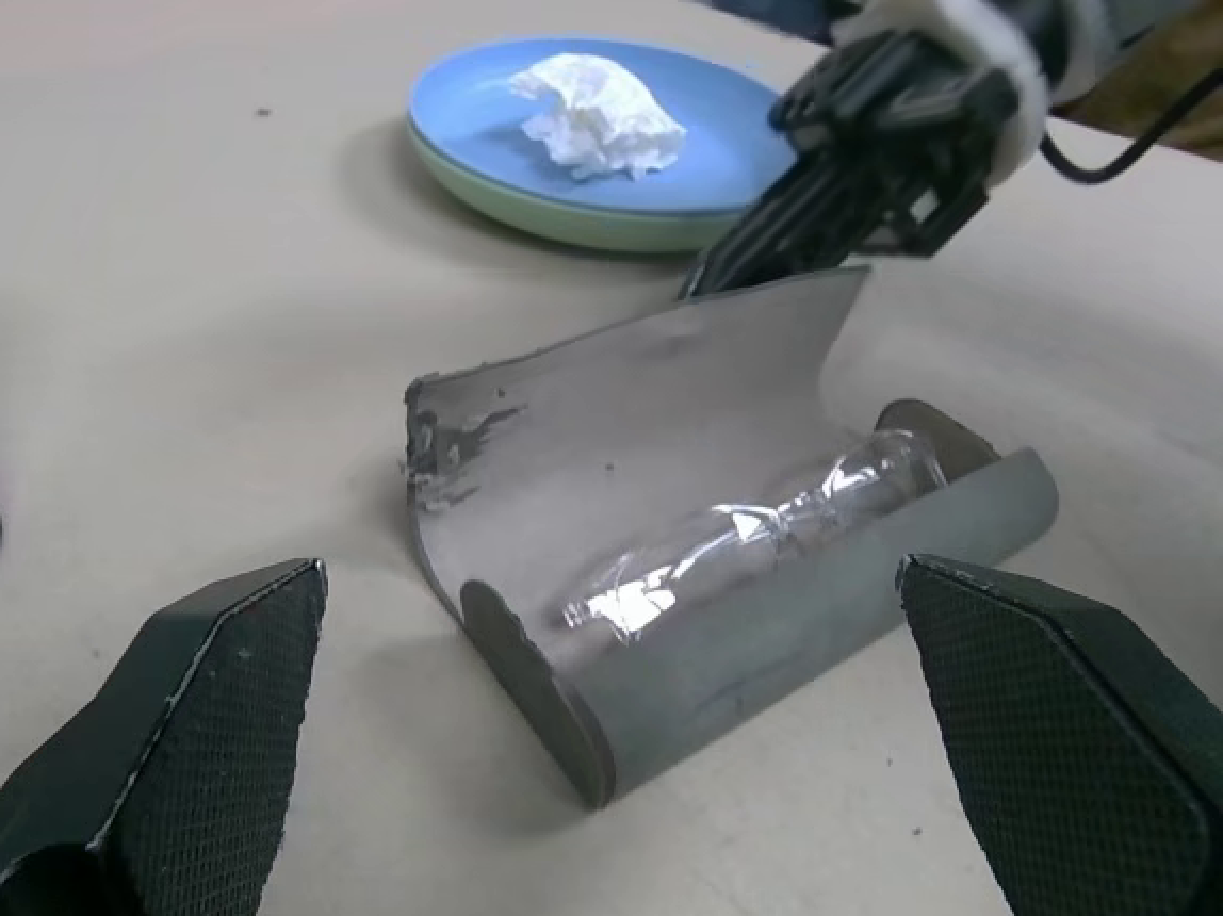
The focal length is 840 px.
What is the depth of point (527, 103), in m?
0.402
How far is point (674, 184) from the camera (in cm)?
37.0
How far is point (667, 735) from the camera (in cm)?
16.0
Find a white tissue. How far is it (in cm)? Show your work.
Position in the image: (606, 126)
Edges: (540, 65), (647, 171)
Size in pixels = sqrt((647 - 540)**2 + (171 - 65)**2) = 151 px
Actual size ~ 6.4 cm
Depth = focal length * actual size / size in pixels = 840 * 6.4 / 151 = 35.6 cm
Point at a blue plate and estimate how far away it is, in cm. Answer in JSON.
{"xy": [467, 116], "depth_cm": 39.5}
